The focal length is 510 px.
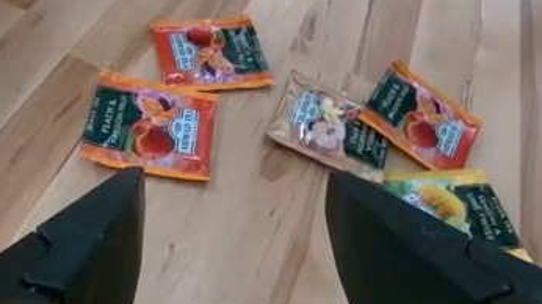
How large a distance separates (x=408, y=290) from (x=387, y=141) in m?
0.27

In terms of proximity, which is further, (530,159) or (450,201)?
(530,159)

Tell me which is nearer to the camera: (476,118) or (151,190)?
(151,190)

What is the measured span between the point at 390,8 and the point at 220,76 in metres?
0.18

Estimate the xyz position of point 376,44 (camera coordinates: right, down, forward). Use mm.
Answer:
(81, -84, 404)

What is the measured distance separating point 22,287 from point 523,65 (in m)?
0.46

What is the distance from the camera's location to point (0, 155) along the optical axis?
0.26 meters

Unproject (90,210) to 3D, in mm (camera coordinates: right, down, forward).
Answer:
(-29, 9, 79)

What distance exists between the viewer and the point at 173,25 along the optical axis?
350mm

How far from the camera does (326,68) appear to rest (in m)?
0.37

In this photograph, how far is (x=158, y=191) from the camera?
0.924ft

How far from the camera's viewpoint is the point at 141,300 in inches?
9.79

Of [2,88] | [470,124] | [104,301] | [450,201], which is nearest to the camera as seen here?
[104,301]

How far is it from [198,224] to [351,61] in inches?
7.13

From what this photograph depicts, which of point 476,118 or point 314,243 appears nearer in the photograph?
point 314,243

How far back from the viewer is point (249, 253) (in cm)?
27.9

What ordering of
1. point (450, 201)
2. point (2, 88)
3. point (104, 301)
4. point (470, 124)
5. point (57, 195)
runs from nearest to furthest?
point (104, 301)
point (57, 195)
point (2, 88)
point (450, 201)
point (470, 124)

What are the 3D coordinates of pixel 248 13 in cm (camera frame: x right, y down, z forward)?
(-1.8, -10.6, 38.4)

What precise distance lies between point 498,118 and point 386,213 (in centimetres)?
34.2

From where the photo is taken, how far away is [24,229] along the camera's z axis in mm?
248

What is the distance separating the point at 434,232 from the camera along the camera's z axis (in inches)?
3.25

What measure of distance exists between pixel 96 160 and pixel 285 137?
11.7cm

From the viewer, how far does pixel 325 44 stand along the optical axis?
38.8 centimetres
